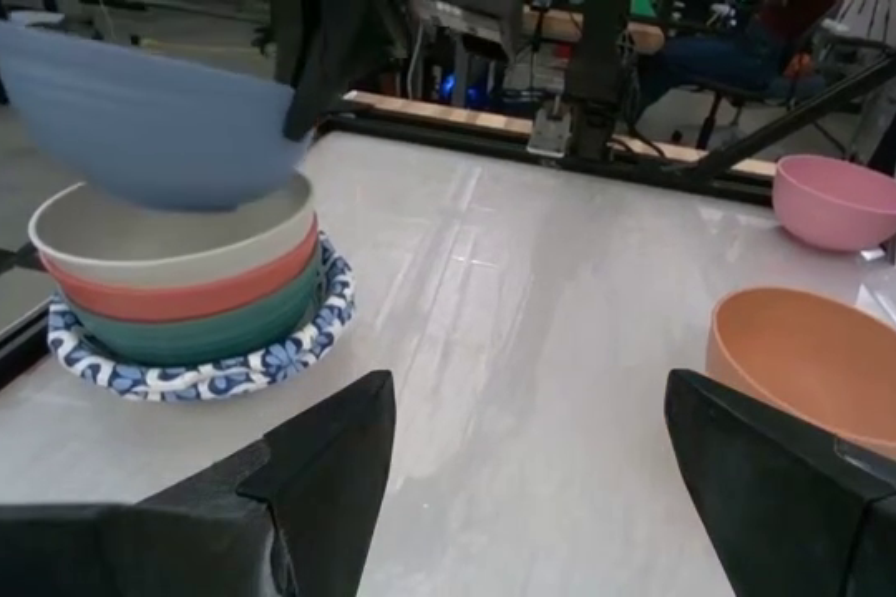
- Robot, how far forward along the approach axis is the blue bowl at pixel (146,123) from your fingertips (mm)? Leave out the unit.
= 158
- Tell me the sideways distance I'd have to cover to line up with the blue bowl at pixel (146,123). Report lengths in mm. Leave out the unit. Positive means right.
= -163
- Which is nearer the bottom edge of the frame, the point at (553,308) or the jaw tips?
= the jaw tips
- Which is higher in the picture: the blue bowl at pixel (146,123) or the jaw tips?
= the blue bowl at pixel (146,123)
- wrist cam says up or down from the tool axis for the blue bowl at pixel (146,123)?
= up
